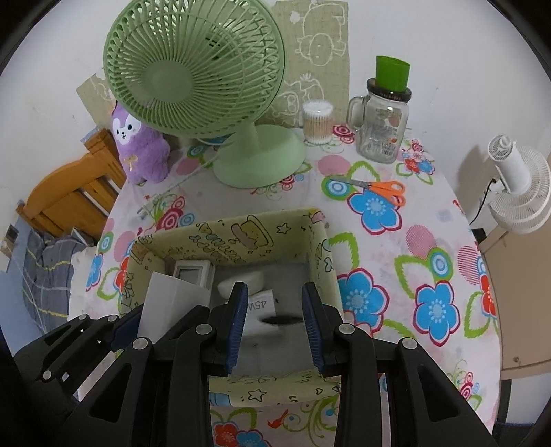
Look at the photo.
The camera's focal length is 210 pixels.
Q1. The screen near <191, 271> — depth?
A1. Around 213mm.

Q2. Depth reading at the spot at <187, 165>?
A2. Around 404mm.

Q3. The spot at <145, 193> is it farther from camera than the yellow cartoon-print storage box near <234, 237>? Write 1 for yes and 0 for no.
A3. 1

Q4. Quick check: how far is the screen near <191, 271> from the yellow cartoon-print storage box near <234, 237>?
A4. Around 64mm.

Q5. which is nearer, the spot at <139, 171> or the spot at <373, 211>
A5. The spot at <373, 211>.

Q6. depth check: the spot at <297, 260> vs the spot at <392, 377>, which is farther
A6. The spot at <297, 260>.

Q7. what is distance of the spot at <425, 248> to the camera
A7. Around 239mm.

